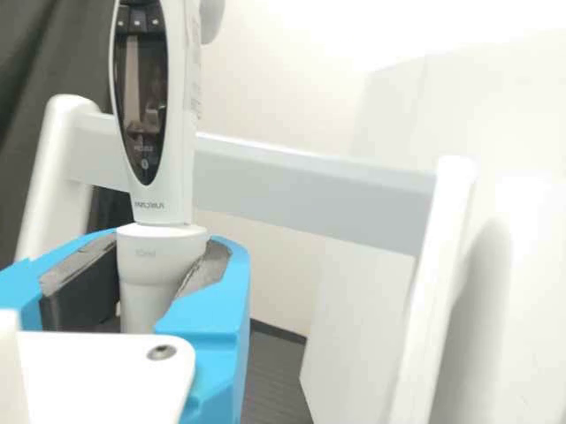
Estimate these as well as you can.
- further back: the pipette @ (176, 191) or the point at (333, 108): point at (333, 108)
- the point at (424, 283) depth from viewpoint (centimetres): 22.2
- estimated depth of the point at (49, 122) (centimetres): 28.4
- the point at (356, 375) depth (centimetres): 39.0
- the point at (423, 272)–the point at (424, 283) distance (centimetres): 0.7
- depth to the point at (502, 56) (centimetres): 25.3
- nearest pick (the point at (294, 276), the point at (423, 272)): point at (423, 272)
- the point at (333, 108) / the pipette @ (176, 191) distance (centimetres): 90.6
